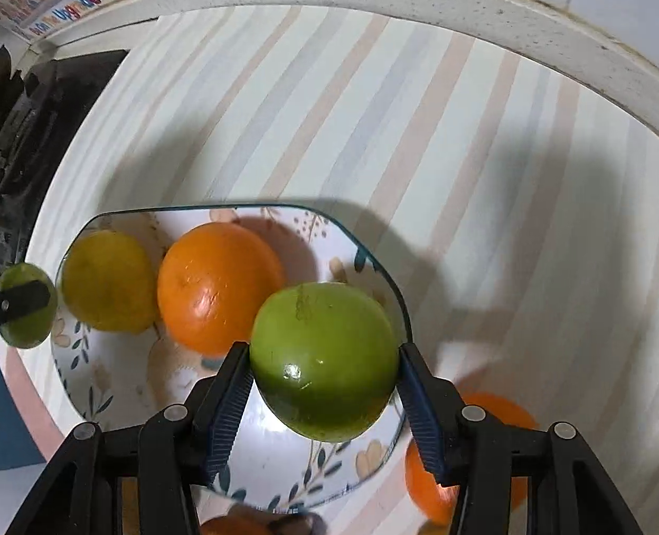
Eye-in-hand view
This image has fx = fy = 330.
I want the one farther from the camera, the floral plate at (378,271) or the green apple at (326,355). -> The floral plate.
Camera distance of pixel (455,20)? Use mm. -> 167mm.
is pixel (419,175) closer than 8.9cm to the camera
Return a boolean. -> False
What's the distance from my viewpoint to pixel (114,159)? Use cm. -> 24cm.
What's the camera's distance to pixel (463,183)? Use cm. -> 16cm.
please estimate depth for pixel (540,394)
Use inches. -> 5in.
